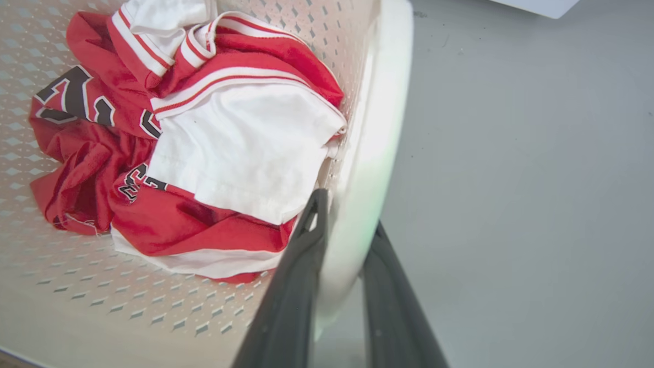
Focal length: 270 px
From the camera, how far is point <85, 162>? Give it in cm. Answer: 23.4
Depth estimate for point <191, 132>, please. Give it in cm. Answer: 22.7
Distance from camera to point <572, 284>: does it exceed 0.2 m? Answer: yes
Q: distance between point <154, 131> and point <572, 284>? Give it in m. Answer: 0.520
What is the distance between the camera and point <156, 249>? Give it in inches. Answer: 8.8
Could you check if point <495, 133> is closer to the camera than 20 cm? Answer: no
